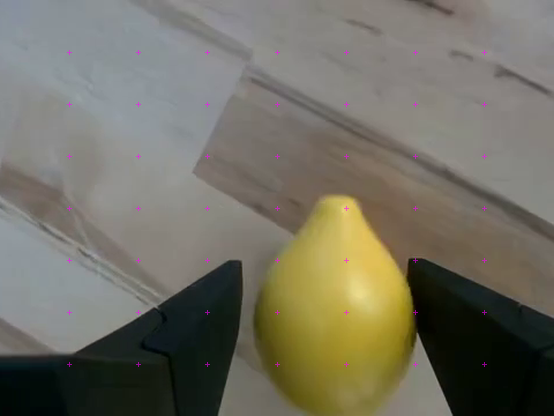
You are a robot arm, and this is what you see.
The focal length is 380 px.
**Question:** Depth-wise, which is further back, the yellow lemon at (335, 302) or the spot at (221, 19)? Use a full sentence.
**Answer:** Between the yellow lemon at (335, 302) and the spot at (221, 19), the greater distance from the camera belongs to the spot at (221, 19).

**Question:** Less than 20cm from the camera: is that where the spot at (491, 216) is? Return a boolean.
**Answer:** true

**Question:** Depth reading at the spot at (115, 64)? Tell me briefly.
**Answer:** The spot at (115, 64) sits 12.7cm from the camera.

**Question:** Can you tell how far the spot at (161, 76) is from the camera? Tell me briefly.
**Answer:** The spot at (161, 76) appears at a camera distance of 12.5cm.

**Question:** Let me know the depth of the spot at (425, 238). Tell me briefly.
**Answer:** The depth at the spot at (425, 238) is 11.9cm.

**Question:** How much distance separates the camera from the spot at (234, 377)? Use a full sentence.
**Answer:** Relative to the camera, the spot at (234, 377) sits at a depth of 13.8cm.

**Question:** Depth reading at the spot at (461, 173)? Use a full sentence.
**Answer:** The camera's distance to the spot at (461, 173) comes out to 11.4cm.

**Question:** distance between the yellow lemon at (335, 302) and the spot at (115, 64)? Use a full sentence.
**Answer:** The straight-line distance between the yellow lemon at (335, 302) and the spot at (115, 64) is 10.4cm.

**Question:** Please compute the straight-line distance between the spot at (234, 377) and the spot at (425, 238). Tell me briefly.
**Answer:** The spot at (234, 377) and the spot at (425, 238) are 8.4cm apart.

